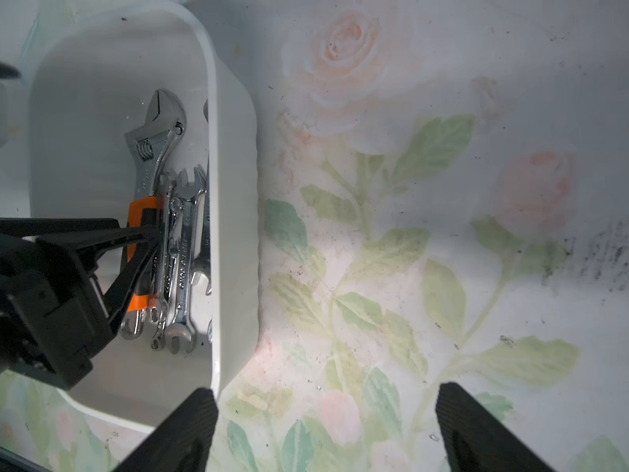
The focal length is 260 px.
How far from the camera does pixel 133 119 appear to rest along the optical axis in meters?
0.240

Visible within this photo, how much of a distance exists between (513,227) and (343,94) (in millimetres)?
136

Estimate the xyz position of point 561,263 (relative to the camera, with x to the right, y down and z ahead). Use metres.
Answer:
(0.144, 0.015, 0.153)

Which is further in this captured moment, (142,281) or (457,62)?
(142,281)

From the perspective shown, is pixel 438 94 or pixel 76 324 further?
pixel 438 94

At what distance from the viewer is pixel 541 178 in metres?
0.155

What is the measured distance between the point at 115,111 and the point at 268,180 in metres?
0.147

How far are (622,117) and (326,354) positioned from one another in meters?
0.221

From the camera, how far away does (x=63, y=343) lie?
0.444 ft

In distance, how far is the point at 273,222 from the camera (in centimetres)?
20.9

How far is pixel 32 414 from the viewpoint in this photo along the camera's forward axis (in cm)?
32.0

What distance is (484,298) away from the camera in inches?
6.52

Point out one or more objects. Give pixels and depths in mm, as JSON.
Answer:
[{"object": "orange-handled adjustable wrench", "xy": [154, 139], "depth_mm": 241}, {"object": "floral tablecloth", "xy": [469, 244], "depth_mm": 167}]

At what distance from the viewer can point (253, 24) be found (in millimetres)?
210

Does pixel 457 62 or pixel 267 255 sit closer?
pixel 457 62

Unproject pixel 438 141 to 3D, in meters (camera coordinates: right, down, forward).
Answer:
(0.080, -0.056, 0.171)

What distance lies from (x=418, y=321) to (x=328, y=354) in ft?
0.230

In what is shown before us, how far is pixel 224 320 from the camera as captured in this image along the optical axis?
0.502 feet
